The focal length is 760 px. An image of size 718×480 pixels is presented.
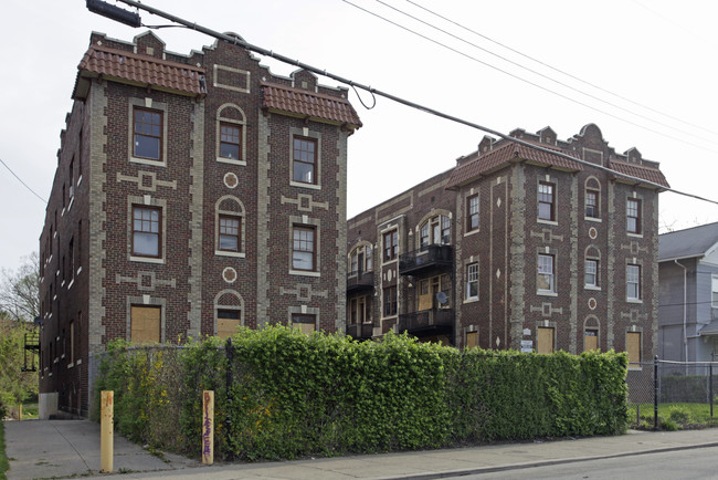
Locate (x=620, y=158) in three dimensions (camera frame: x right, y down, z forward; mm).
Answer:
(12404, -3855, 36188)

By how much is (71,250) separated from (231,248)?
693cm

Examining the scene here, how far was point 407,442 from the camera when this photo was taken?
53.5ft

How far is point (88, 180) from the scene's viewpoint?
23.9 meters

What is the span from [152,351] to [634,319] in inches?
1025

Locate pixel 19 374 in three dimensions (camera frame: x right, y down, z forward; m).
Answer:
(-20.40, 8.06, 45.78)

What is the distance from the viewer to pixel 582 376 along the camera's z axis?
19719 mm

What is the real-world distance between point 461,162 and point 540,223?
5632 mm

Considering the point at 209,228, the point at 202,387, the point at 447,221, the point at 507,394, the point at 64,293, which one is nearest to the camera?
the point at 202,387

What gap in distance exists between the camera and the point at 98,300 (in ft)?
76.1

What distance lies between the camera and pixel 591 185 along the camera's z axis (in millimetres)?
35000

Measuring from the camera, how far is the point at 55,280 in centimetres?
3425

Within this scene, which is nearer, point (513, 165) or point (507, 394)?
point (507, 394)

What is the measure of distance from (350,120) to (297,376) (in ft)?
46.4

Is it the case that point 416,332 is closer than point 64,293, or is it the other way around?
point 64,293

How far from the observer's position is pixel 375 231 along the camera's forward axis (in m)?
45.2

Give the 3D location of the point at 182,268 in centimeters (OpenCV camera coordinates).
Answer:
(-568, 91, 2456)

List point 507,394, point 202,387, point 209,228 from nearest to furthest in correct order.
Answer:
point 202,387 → point 507,394 → point 209,228

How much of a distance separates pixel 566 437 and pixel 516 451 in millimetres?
3511

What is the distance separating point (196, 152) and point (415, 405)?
12605mm

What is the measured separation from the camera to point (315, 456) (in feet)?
49.4

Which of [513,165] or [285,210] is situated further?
[513,165]

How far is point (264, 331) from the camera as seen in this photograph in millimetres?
14859
